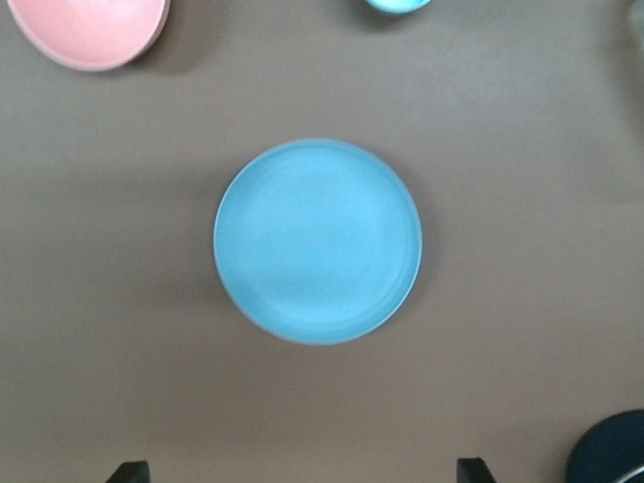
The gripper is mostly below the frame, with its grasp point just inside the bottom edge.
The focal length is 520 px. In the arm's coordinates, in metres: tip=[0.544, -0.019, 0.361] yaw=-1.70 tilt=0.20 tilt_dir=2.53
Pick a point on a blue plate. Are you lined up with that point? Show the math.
Blue plate: pixel (319, 240)
Going straight down, the gripper lands at: (359, 230)
Gap right in the image ≈ -0.039 m
Gap up in the image ≈ -0.011 m
Image right, in the arm's axes = (cos(yaw), sin(yaw)) = (cos(-1.70), sin(-1.70)) = (-0.129, -0.992)
Image up, in the arm's axes = (-sin(yaw), cos(yaw)) = (0.992, -0.129)
Move = gap right × image right + gap up × image up = -0.039 × (-0.129, -0.992) + (-0.011) × (0.992, -0.129) = (-0.006, 0.040) m
Target = tip + move = (0.544, -0.019) + (-0.006, 0.040) = (0.538, 0.021) m
Length of the move = √((-0.006)² + 0.040²) = 0.040 m
Lined up (within 0.02 m)? 0.040 ≥ 0.02, so no
